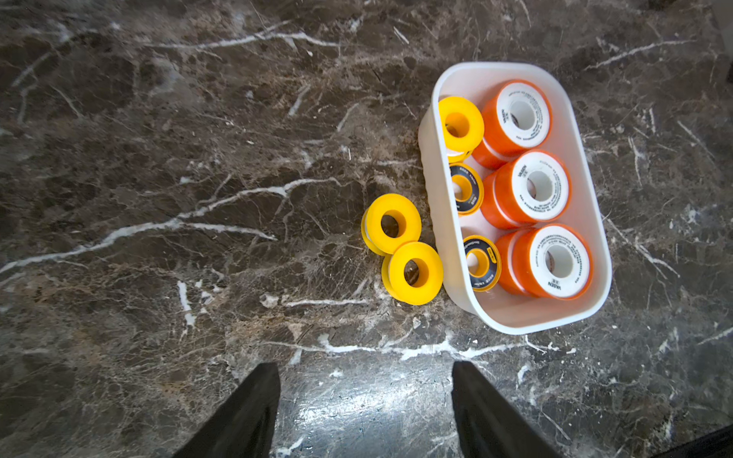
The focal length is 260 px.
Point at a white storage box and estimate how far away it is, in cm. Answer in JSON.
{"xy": [512, 313], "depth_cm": 26.3}
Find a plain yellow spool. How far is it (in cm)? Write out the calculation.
Pixel: (416, 252)
Edge pixels: (403, 244), (428, 301)
Size in pixels = √((428 − 403)² + (301 − 244)²) = 62 px
Physical size ≈ 5.8 cm
Distance from the camera = focal length × physical size / size in pixels = 260 × 5.8 / 62 = 24.3 cm
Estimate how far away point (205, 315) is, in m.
0.23
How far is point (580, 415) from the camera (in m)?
0.30
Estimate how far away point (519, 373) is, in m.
0.29
